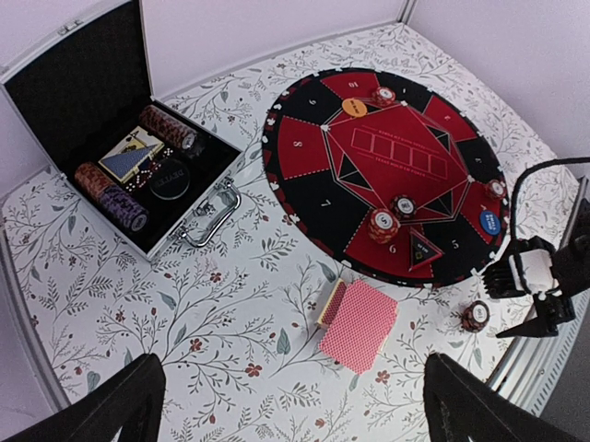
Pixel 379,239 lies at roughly 43.1 centimetres from the camera.
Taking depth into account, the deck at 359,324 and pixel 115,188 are 36.0 centimetres apart.
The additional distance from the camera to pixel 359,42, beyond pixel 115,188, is 31.0 centimetres.
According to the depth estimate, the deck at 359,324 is 34.9 centimetres from the camera.
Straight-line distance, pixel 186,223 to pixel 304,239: 16.2 centimetres.
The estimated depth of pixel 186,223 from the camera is 40.8 centimetres.
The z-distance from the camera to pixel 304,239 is 42.8 centimetres.
